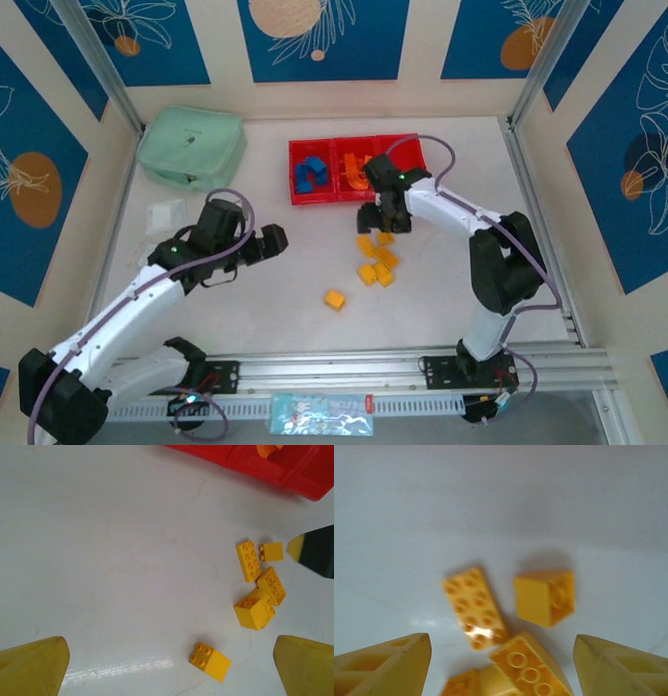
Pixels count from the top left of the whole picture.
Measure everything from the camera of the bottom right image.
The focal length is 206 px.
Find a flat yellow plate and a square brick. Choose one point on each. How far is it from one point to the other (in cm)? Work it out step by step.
Flat yellow plate: pixel (475, 607), depth ≈ 15.6 cm
Square brick: pixel (545, 596), depth ≈ 12.8 cm
Gap across the image ≈ 4.9 cm
Depth gap = 15.6 - 12.8 = 2.8 cm
Total distance = √(gap across the image² + depth gap²) = √(4.9² + 2.8²) = 5.6 cm
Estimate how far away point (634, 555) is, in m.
0.144
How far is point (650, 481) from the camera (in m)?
0.132
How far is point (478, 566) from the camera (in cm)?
15.8
